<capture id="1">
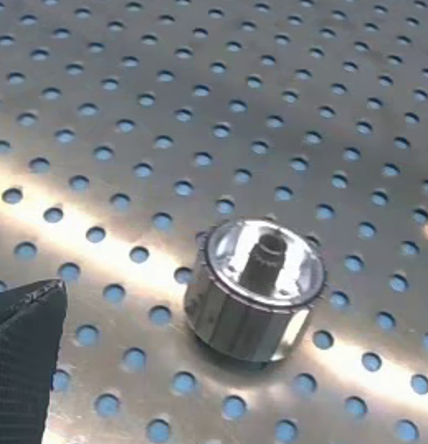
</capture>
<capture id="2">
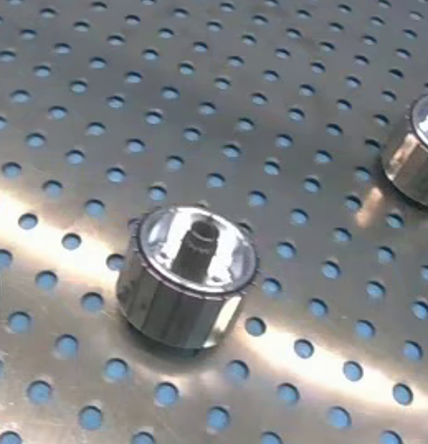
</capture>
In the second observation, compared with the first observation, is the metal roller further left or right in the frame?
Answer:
Left
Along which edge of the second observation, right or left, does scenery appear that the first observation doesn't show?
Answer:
Right
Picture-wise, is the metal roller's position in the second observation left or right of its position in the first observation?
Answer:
Left
